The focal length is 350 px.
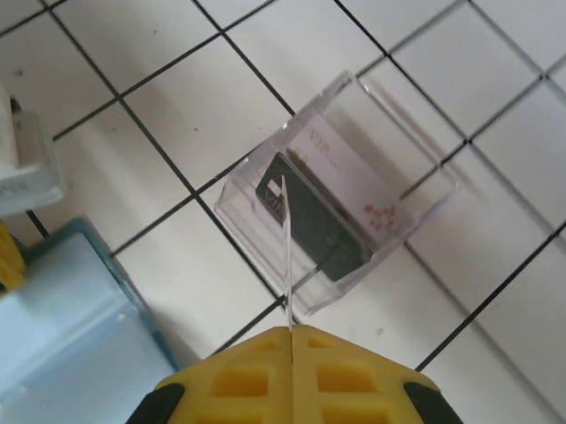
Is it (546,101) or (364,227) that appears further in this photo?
(546,101)

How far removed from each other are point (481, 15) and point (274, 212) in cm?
26.4

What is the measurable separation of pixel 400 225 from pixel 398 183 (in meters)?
0.068

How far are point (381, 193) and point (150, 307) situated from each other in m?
0.173

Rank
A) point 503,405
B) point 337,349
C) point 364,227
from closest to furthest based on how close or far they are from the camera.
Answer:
1. point 337,349
2. point 364,227
3. point 503,405

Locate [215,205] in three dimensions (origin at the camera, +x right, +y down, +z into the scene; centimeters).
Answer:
(-5.0, -0.5, 26.1)

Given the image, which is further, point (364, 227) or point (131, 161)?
point (131, 161)

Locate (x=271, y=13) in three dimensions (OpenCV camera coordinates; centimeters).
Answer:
(-1.0, -16.9, 30.2)

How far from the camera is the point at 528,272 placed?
0.880 ft

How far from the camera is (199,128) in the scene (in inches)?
10.82

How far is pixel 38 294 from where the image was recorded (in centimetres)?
23.4

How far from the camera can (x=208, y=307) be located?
247 millimetres

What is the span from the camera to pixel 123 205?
258 mm

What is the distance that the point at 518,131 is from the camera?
29.5cm

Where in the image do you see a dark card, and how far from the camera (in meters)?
[315,225], 0.230 meters

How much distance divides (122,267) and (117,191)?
0.055 metres

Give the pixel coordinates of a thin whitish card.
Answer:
(288, 234)

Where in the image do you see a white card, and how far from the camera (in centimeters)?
(347,176), 22.4 centimeters

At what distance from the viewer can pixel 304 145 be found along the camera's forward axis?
0.754ft

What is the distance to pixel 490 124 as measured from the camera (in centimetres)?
29.4

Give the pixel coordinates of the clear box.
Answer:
(427, 189)
